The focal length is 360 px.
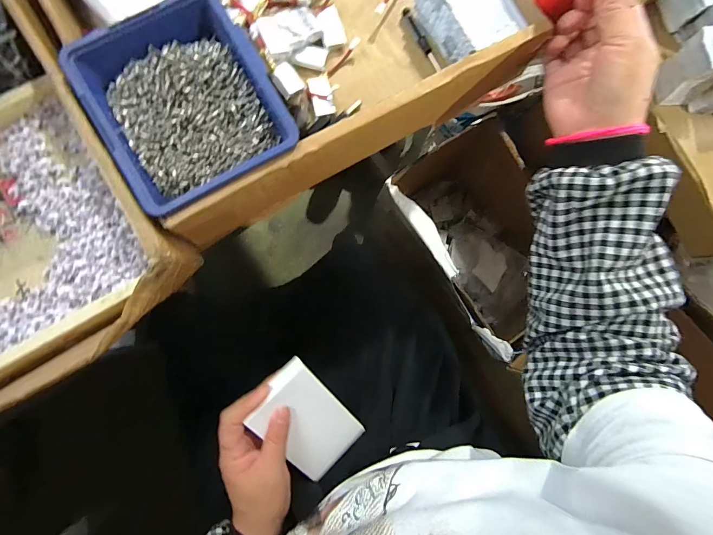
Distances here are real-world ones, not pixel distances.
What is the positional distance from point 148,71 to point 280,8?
5.34 inches

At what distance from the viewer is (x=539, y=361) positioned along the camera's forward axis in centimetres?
30.9

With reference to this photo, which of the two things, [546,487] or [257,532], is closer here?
[546,487]

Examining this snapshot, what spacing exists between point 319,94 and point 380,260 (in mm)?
453

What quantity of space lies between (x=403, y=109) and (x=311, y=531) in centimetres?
32.8

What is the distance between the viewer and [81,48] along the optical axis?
0.257 metres

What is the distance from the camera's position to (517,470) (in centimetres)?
23.6

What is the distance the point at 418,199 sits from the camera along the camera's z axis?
39.24 inches

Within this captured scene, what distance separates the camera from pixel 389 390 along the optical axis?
42.6 centimetres

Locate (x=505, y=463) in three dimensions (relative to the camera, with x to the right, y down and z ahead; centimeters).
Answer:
(10.1, 13.2, 24.2)

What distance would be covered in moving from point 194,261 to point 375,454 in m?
0.262

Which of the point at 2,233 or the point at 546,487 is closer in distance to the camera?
the point at 546,487

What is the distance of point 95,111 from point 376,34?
246 millimetres

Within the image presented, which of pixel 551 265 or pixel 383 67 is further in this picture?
pixel 383 67

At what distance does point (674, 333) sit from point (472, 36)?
28.5cm

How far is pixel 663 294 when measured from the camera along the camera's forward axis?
0.259 meters

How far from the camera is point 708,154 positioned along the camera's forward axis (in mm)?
532

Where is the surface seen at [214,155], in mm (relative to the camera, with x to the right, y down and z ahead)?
(-112, -89, 283)

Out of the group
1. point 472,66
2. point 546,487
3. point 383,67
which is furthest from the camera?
point 383,67

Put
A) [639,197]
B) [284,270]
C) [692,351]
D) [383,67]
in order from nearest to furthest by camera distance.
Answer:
1. [639,197]
2. [383,67]
3. [692,351]
4. [284,270]

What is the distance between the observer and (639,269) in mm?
270

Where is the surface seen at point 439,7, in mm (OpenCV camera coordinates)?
(71, -223, 308)

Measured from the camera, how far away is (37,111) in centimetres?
30.0
